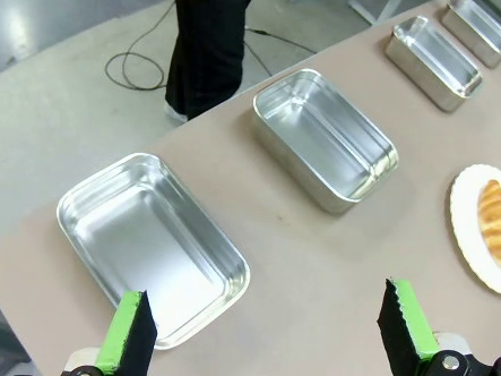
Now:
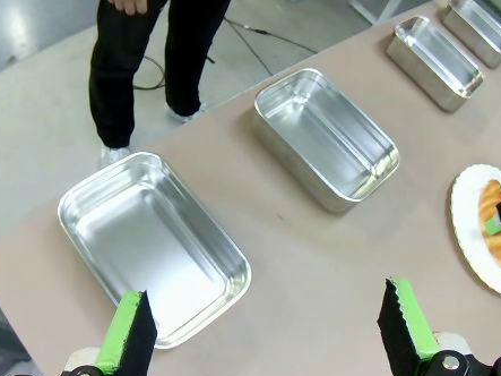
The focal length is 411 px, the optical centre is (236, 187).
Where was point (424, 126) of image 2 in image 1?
[423, 126]
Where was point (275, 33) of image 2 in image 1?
[274, 33]
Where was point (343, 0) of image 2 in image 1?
[342, 0]
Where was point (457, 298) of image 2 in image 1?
[456, 298]
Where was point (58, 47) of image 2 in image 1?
[57, 47]
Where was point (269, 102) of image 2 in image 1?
[268, 103]
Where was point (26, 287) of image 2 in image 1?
[26, 288]
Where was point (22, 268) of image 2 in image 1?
[21, 270]
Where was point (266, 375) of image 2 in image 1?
[265, 375]
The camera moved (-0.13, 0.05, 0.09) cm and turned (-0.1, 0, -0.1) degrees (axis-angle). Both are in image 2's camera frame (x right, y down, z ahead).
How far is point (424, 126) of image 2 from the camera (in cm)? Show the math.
Same point in image 1: (423, 126)
Lens distortion: too large to triangulate
Depth ≈ 62.4 cm
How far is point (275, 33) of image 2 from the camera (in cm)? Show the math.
Same point in image 1: (274, 33)
Lens distortion: too large to triangulate
Depth ≈ 195.2 cm
